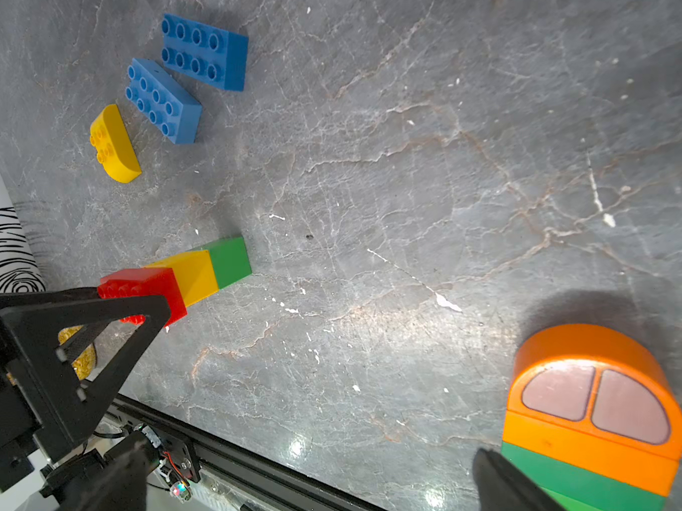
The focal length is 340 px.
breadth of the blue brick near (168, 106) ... 3.5 cm
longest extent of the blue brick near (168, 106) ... 7.1 cm
